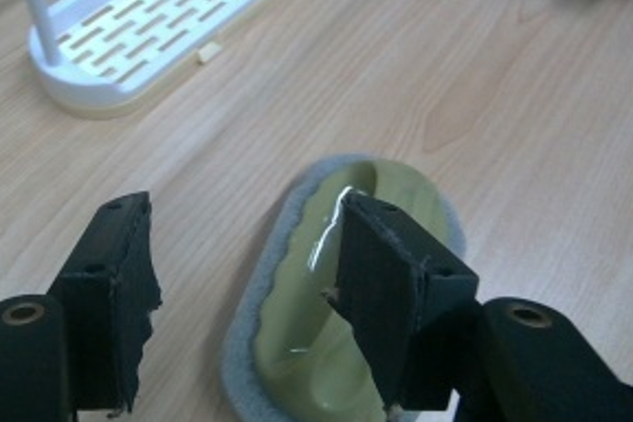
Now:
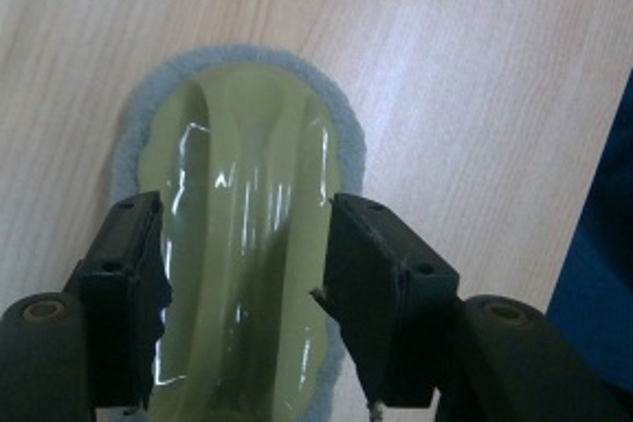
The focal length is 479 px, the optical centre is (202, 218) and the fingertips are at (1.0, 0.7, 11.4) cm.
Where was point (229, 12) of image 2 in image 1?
[376, 150]
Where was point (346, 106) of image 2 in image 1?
[455, 218]
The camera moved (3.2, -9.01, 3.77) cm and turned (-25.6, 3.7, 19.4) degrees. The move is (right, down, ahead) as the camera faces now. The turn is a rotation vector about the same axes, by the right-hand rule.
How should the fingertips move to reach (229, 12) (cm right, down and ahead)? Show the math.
Match in image 1: (376, 150)
Lens distortion: small
With the camera's turn undone = (376, 150) rotated by (25.6, -3.7, -19.4) degrees = (296, -158)
Parallax in y = -158 − 12 = -170 px
Pixels from centre = -158 − 218 = -376 px
Depth = (focal length × move down − pixels from centre × move ahead) ÷ parallax = (479 × (-9.01) − (-376) × 3.77) ÷ (-170) = (-4315.79 − (-1417.52)) ÷ (-170) = -2898.27 ÷ (-170) = 17.0 cm
Right of the camera = (x − centre x) × depth ÷ focal length = (229 − 202) × 17.0 ÷ 479 = 1.0 cm
Down from the camera = (y − centre y) × depth ÷ focal length = (12 − 218) × 17.0 ÷ 479 = -7.3 cm
Offset = (right, down, depth) − fingertips = (1.0, -7.3, 17.0) − (1.0, 0.7, 11.4) = (0.0, -8.0, 5.6) cm
Between the fingers? no
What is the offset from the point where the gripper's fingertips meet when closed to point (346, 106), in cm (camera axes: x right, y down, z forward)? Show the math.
Match in image 1: (455, 218)
Lens distortion: small
With the camera's turn undone = (455, 218) rotated by (25.6, -3.7, -19.4) degrees = (396, -98)
Parallax in y = -98 − 106 = -204 px
Pixels from centre = -98 − 218 = -316 px
Depth = (focal length × move down − pixels from centre × move ahead) ÷ parallax = (479 × (-9.01) − (-316) × 3.77) ÷ (-204) = (-4315.79 − (-1191.32)) ÷ (-204) = -3124.47 ÷ (-204) = 15.3 cm
Right of the camera = (x − centre x) × depth ÷ focal length = (346 − 202) × 15.3 ÷ 479 = 4.6 cm
Down from the camera = (y − centre y) × depth ÷ focal length = (106 − 218) × 15.3 ÷ 479 = -3.6 cm
Offset = (right, down, depth) − fingertips = (4.6, -3.6, 15.3) − (1.0, 0.7, 11.4) = (3.6, -4.3, 3.9) cm
Between the fingers? no
